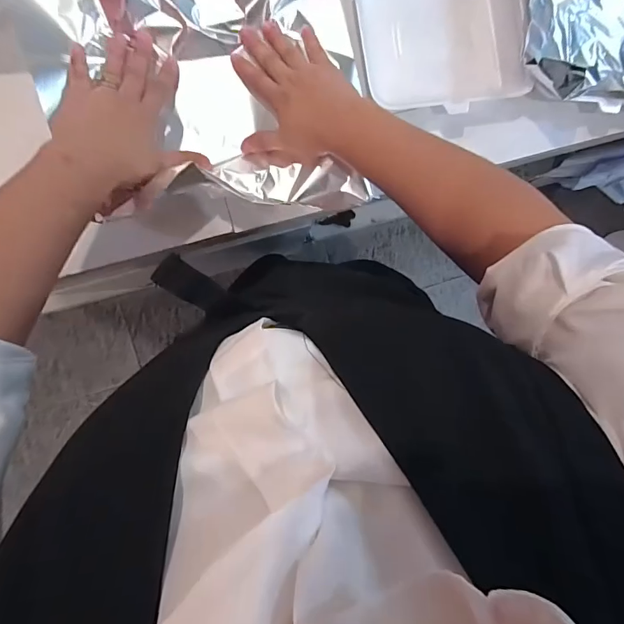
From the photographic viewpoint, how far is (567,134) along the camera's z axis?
44.7cm

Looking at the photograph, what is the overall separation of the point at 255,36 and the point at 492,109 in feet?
0.882

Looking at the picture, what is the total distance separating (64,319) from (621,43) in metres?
1.308

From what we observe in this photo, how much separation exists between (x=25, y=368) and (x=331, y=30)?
388 millimetres

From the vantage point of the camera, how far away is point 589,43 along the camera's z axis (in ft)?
1.420

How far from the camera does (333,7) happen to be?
0.384 m

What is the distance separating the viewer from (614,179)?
27.34 inches

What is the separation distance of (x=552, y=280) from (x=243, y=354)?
0.169 metres

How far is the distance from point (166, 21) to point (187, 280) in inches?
10.33

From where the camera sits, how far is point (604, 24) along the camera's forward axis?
433 mm

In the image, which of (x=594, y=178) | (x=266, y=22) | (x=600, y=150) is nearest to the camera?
(x=266, y=22)

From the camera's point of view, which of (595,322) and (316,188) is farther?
(316,188)

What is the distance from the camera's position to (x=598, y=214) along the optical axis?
1.312 meters

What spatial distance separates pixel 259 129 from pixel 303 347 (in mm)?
269

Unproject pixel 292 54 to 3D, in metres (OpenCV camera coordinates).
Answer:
(-0.018, -0.248, 0.383)

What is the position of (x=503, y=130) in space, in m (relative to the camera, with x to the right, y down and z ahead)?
(0.220, -0.209, 0.445)

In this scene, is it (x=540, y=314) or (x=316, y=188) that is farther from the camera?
(x=316, y=188)

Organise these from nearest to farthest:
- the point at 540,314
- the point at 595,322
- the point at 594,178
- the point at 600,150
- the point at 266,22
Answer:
the point at 595,322 < the point at 540,314 < the point at 266,22 < the point at 600,150 < the point at 594,178

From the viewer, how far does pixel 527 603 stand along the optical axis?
10.4cm

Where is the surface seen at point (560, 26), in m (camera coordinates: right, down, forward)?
(0.284, -0.327, 0.428)

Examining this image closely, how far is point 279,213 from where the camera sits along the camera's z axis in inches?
16.96

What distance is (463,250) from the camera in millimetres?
289

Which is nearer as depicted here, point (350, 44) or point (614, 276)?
point (614, 276)
